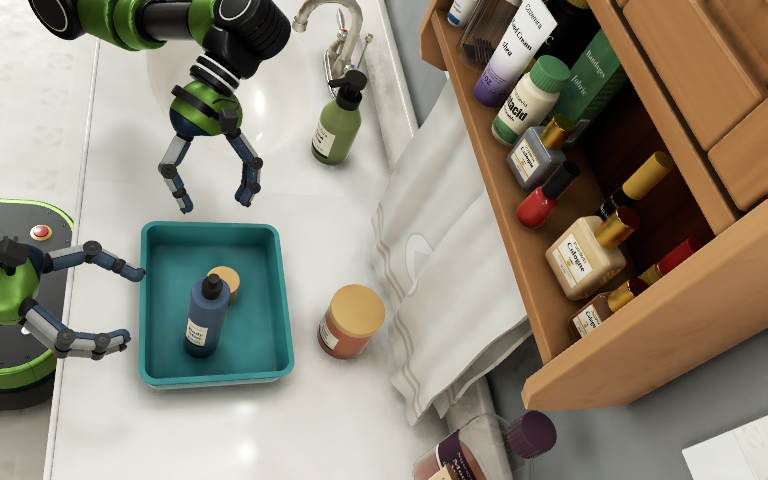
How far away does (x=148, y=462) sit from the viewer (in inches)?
29.57

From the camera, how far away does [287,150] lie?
111.2cm

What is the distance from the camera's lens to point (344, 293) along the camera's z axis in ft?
2.85

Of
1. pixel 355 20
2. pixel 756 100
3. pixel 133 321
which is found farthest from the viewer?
pixel 355 20

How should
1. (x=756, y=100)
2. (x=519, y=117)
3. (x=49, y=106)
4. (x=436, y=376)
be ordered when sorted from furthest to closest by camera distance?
(x=49, y=106) > (x=436, y=376) > (x=519, y=117) > (x=756, y=100)

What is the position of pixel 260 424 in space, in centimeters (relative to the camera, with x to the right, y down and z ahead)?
(-16.6, 24.8, 82.0)

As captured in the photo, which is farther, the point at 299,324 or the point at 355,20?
the point at 355,20

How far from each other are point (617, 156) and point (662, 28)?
0.23 m

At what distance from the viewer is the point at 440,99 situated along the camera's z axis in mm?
801

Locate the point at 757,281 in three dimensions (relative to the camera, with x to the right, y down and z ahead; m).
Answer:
(0.232, 0.026, 0.379)

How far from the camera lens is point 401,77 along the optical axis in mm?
1151

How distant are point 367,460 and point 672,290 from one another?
0.57 metres

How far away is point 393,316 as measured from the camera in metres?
0.92

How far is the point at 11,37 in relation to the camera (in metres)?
2.17

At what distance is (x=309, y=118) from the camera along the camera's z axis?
3.862 feet

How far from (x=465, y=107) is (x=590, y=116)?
0.415ft

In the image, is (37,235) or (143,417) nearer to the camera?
(143,417)

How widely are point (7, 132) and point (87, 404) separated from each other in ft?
5.08

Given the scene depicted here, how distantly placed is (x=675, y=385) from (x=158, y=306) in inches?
26.04

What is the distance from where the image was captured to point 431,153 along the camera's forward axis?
795 mm

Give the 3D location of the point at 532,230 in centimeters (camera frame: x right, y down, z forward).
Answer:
(13.8, -0.9, 56.8)

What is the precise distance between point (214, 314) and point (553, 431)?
1.346 ft

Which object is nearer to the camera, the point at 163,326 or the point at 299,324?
the point at 163,326
